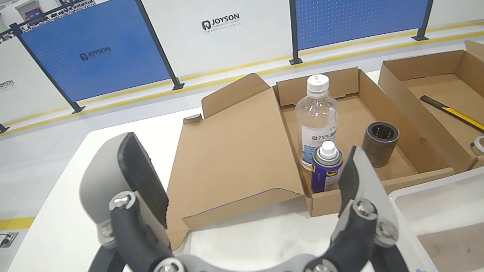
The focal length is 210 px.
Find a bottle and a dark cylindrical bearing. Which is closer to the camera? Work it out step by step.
Bottle: at (315, 111), depth ≈ 30.7 cm
Dark cylindrical bearing: at (381, 138), depth ≈ 35.7 cm
Comparison: 30.7 < 35.7
Closer to the camera: bottle
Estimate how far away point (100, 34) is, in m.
2.13
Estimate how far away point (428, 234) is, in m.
0.28
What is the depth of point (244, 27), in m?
2.19
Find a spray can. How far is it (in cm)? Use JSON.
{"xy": [327, 157], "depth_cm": 29.3}
